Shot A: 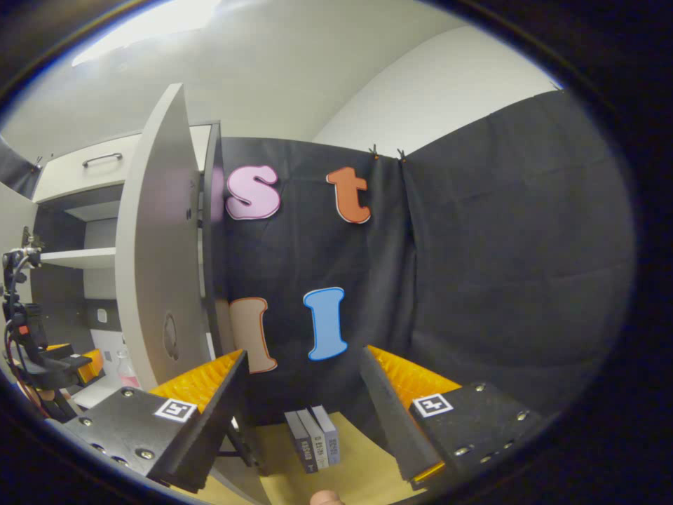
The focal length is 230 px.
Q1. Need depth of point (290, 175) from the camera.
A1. 0.747 m

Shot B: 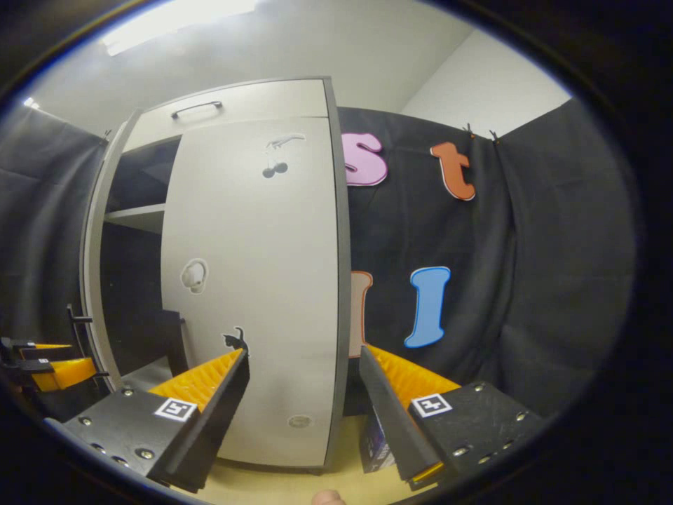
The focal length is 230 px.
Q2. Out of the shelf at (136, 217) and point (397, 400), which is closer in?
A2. point (397, 400)

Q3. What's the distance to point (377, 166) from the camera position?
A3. 0.653 m

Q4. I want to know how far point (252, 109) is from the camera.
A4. 0.292 m

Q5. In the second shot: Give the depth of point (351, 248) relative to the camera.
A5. 0.636 m

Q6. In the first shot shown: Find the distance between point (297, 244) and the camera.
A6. 0.717 m

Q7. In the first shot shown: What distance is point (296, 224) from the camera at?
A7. 0.725 m

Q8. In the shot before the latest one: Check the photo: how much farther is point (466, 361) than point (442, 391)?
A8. 0.525 m

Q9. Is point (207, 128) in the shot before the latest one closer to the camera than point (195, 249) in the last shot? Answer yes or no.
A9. no

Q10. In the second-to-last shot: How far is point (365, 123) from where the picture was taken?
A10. 1.220 m

